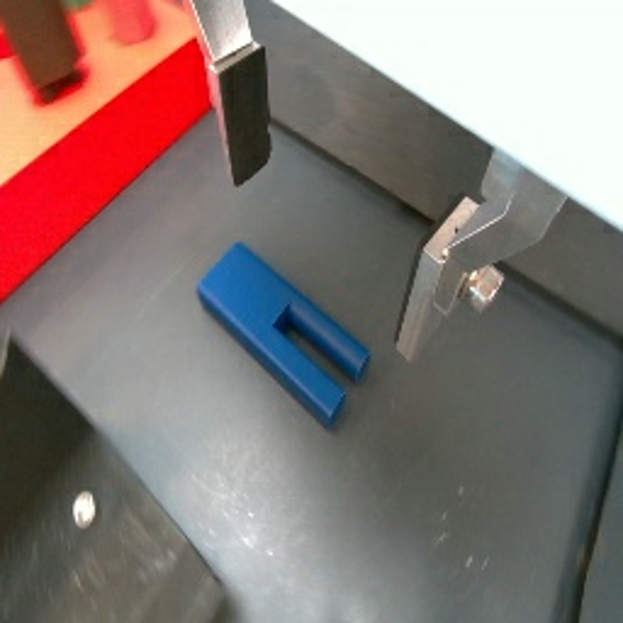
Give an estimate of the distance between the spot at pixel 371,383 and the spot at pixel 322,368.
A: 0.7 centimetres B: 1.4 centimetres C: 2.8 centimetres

C: 2.8 centimetres

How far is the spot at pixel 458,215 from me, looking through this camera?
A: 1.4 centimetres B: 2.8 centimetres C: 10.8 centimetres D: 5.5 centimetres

C: 10.8 centimetres

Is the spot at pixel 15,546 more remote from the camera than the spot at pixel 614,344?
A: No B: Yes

A: No

